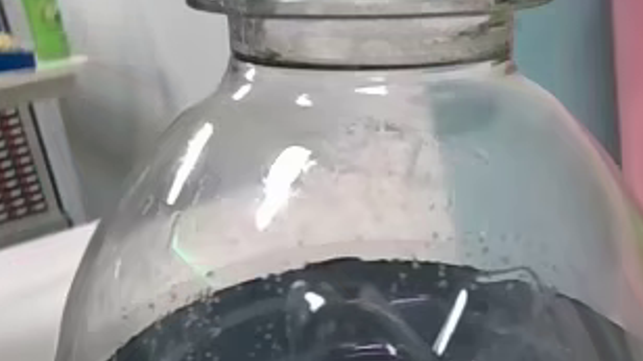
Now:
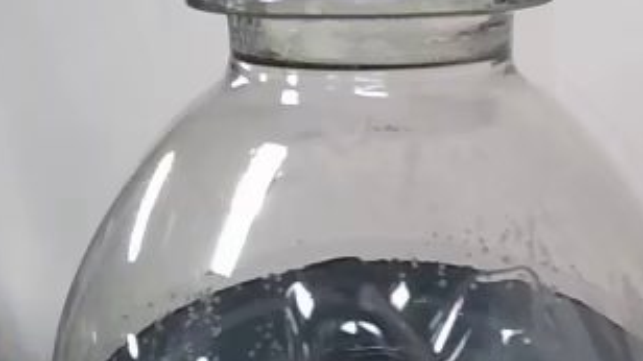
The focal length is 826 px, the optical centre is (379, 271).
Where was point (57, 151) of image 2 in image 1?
out of view
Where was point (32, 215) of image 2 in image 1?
out of view
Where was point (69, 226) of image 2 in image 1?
out of view
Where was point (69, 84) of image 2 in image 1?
out of view
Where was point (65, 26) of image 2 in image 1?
out of view
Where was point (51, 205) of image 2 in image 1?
out of view
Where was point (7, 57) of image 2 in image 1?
out of view
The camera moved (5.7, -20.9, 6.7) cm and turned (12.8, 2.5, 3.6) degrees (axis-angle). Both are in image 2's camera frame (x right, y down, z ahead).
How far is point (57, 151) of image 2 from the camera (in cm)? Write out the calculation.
In image 1: out of view, so can't triangulate
Depth by eye ≈ 129.9 cm
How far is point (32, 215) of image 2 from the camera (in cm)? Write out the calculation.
In image 1: out of view, so can't triangulate
Depth by eye ≈ 154.5 cm
